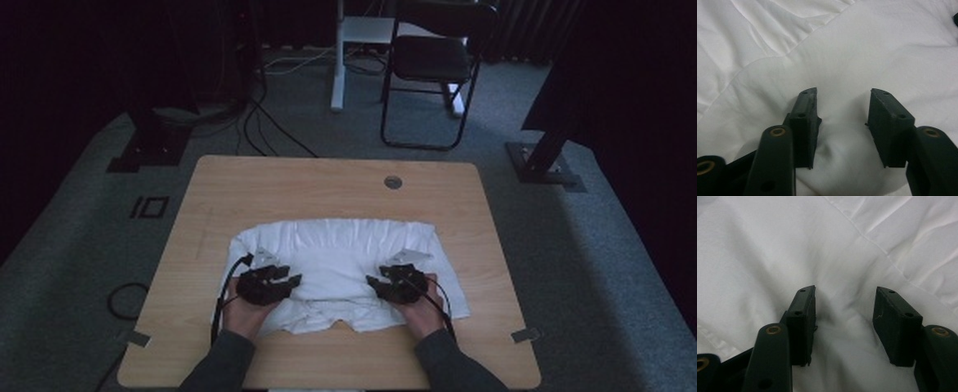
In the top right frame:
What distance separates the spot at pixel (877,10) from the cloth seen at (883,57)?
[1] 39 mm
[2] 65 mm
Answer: [2]
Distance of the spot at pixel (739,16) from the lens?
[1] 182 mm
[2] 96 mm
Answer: [1]
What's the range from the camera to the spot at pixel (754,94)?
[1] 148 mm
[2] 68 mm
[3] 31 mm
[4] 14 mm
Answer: [1]
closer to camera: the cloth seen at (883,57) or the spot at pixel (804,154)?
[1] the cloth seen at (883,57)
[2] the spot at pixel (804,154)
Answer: [2]
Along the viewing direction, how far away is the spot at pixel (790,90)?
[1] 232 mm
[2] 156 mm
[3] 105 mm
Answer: [2]
